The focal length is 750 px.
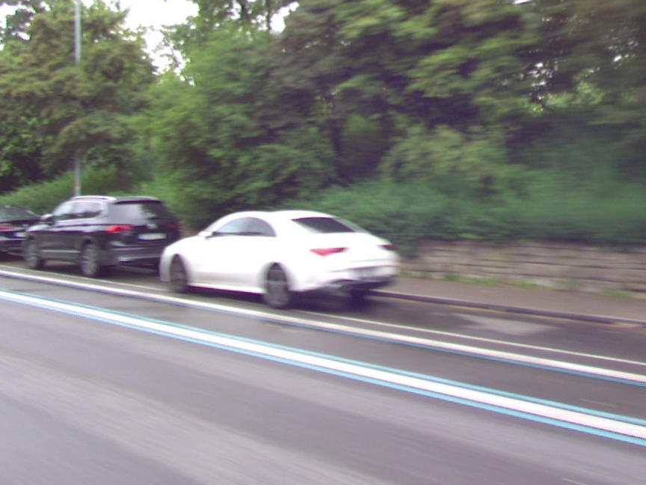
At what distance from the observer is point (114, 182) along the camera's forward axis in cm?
2520

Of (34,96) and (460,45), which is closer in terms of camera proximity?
(460,45)

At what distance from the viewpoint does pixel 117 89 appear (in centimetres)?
2424

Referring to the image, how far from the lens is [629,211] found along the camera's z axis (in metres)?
11.4

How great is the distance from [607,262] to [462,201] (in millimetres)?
3598

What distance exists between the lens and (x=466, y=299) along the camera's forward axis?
11347 millimetres

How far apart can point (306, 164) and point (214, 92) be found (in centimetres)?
285

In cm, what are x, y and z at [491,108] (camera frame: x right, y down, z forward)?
(427, -329, 1837)

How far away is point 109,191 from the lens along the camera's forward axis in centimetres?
2518

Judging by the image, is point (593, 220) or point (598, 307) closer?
point (598, 307)

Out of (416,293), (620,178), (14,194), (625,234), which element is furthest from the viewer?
(14,194)

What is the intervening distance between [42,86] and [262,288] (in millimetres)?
15017

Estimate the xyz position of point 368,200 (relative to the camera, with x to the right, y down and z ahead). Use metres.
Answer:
(1.01, -0.89, 16.34)

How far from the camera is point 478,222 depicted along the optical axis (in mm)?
13660

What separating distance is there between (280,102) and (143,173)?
40.0 ft

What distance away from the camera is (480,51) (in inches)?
642

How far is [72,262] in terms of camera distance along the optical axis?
1647 centimetres

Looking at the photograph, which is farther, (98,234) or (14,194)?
(14,194)

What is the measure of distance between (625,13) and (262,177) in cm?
935

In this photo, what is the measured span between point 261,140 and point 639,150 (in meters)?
9.13

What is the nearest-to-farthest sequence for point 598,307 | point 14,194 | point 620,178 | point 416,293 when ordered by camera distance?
point 598,307 → point 416,293 → point 620,178 → point 14,194

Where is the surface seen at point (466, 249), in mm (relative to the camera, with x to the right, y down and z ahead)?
(2697, 133, 13823)

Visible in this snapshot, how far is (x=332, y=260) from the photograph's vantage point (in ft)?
34.8
